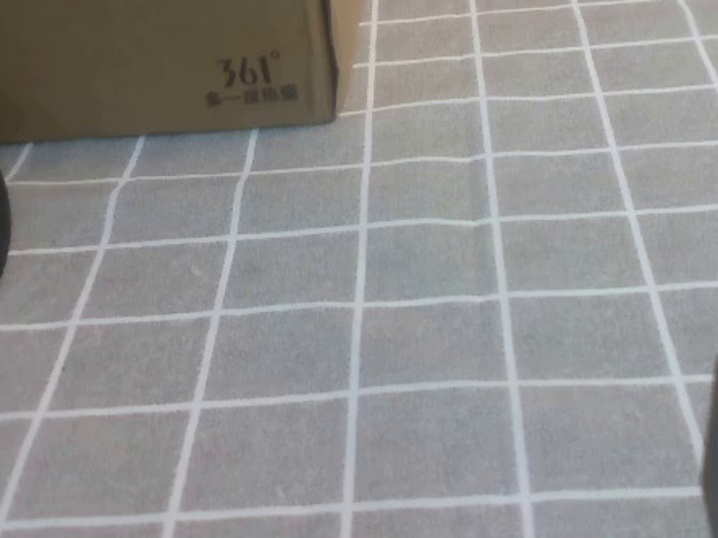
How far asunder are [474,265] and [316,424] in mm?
83

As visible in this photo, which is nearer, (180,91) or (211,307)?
(211,307)

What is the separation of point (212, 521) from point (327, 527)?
0.032m

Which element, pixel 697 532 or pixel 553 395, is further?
pixel 553 395

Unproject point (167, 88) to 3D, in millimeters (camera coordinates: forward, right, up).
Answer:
(397, -78, 74)

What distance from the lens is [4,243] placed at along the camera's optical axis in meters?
0.363

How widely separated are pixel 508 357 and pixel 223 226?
12.3 cm

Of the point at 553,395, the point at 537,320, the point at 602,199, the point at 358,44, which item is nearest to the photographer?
the point at 553,395

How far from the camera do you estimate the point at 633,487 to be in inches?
10.32

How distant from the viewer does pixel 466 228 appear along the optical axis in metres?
0.348

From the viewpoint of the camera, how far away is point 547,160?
37.3 centimetres

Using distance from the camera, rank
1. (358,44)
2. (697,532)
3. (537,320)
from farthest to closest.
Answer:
(358,44) > (537,320) > (697,532)

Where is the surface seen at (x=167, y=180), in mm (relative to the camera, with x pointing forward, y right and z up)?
(389, -76, 35)

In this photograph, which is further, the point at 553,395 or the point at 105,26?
the point at 105,26

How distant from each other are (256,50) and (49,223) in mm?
103

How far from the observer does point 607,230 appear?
340 millimetres

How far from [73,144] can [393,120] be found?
135mm

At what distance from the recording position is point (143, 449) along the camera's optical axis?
11.45 inches

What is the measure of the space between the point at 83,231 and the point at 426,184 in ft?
0.426

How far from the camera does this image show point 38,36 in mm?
383

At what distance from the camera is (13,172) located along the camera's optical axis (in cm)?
40.3

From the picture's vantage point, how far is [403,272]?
33.4cm

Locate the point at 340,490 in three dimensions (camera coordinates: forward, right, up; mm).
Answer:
(272, -5, -61)
